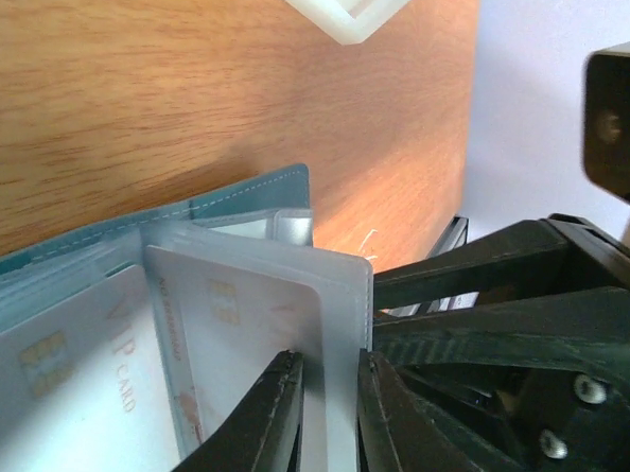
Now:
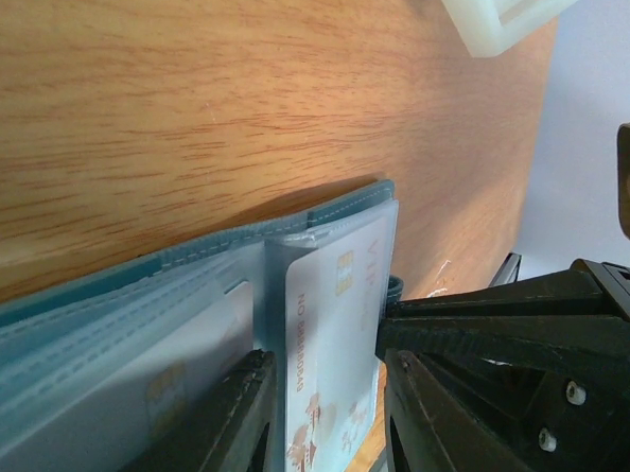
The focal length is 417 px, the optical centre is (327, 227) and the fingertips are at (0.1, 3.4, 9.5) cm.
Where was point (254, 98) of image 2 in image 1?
[113, 104]
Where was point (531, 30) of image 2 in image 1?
[386, 18]
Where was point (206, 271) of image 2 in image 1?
[81, 259]
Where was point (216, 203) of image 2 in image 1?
[88, 199]
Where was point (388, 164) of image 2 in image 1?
[282, 148]
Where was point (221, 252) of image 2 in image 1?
[96, 243]
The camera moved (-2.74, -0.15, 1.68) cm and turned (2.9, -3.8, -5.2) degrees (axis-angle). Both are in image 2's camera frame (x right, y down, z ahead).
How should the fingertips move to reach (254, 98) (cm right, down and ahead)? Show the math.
In image 1: (113, 104)
Lens distortion: small
Without the rotation = (113, 104) rotated by (-2.9, 3.8, 5.2) degrees = (160, 113)
Parallax in x = 160 - 254 = -94 px
Pixels from centre = 160 - 327 = -167 px
Depth = (focal length × move right - pixels from centre × move ahead) / parallax = (417 × (-2.74) - (-167) × 1.68) / (-94) = (-1142.58 - (-280.56)) / (-94) = -862.02 / (-94) = 9.2 cm
Right of the camera = (x - centre x) × depth / focal length = (254 - 327) × 9.2 / 417 = -1.6 cm
Down from the camera = (y - centre y) × depth / focal length = (98 - 227) × 9.2 / 417 = -2.8 cm
From the fingertips = (right, down, depth) - fingertips = (-1.6, -2.8, 9.2) - (0.1, 3.4, 9.5) = (-1.7, -6.2, -0.3) cm
Is that point where the fingertips would close? no
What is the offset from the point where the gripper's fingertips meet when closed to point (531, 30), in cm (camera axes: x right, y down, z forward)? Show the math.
In image 1: (386, 18)
Lens distortion: small
Without the rotation = (386, 18) rotated by (-2.9, 3.8, 5.2) degrees = (430, 49)
Parallax in x = 430 - 531 = -101 px
Pixels from centre = 430 - 327 = 103 px
Depth = (focal length × move right - pixels from centre × move ahead) / parallax = (417 × (-2.74) - 103 × 1.68) / (-101) = (-1142.58 - 173.04) / (-101) = -1315.62 / (-101) = 13.0 cm
Right of the camera ≈ 6.5 cm
Down from the camera ≈ -6.2 cm
From the fingertips = (right, down, depth) - fingertips = (6.5, -6.2, 13.0) - (0.1, 3.4, 9.5) = (6.4, -9.6, 3.5) cm
Is that point where the fingertips would close? no
